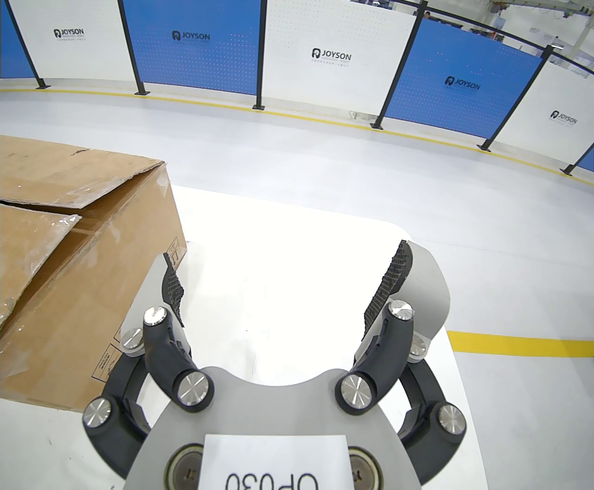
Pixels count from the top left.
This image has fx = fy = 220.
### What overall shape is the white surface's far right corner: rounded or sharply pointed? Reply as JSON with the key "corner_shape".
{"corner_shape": "rounded"}

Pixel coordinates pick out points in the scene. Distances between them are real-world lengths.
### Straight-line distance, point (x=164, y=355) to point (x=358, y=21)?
About 2.94 m.

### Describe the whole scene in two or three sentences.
A two-fingered gripper with black links and grey fingertips reaches over a white surface, with a brown cardboard box to its left. Beyond it is a pale, shiny floor with yellow lines. A row of blue and white panels on black posts stands in the background.

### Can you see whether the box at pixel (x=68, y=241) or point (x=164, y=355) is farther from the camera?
The box at pixel (x=68, y=241).

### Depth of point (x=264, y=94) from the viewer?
About 2.57 m.

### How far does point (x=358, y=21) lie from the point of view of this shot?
About 1.99 m.

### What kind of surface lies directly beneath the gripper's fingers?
It is a smooth, plain white tabletop.

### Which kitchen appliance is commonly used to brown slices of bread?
A toaster

